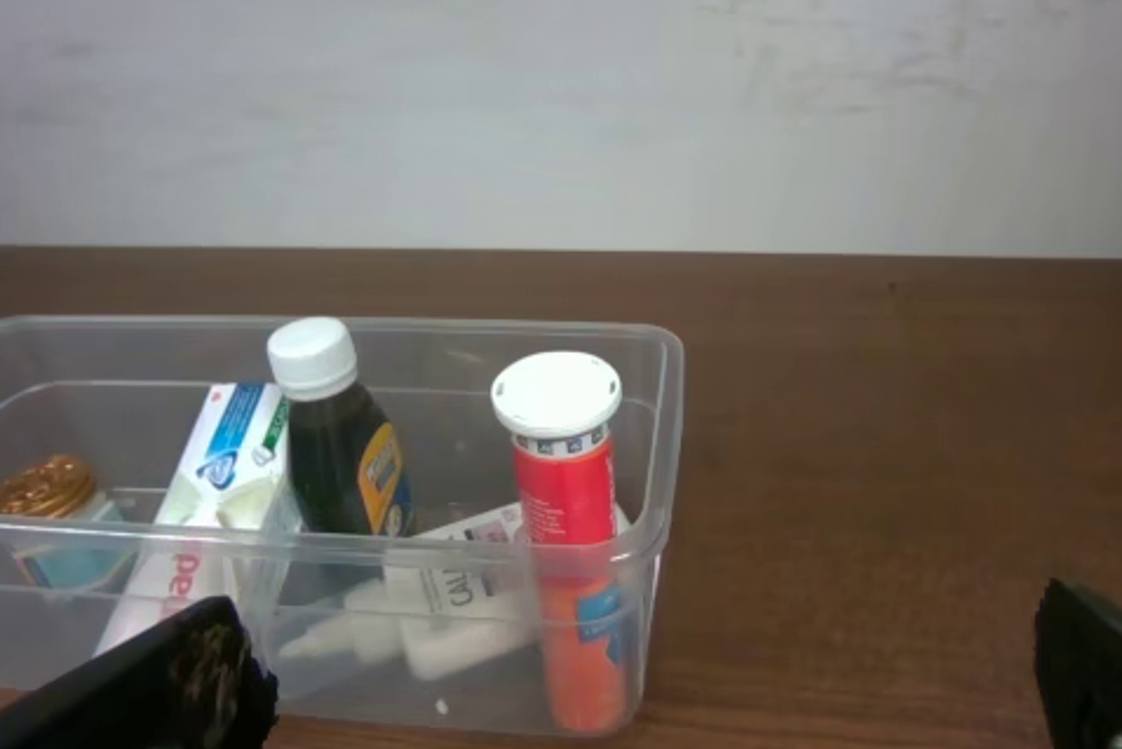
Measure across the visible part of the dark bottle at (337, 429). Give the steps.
Real span ≈ 3.8 cm
Edge pixels: (290, 438), (387, 421)
Span in the image = √((387 − 290)² + (438 − 421)²) = 98 px
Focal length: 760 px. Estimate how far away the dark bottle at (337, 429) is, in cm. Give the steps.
Depth = focal length × real span / span in the image = 760 × 3.8 / 98 = 29.5 cm
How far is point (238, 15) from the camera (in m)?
0.593
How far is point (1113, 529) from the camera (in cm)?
33.7
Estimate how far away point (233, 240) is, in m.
0.700
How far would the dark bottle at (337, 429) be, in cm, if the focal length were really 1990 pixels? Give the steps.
Depth = focal length × real span / span in the image = 1990 × 3.8 / 98 = 77.2 cm
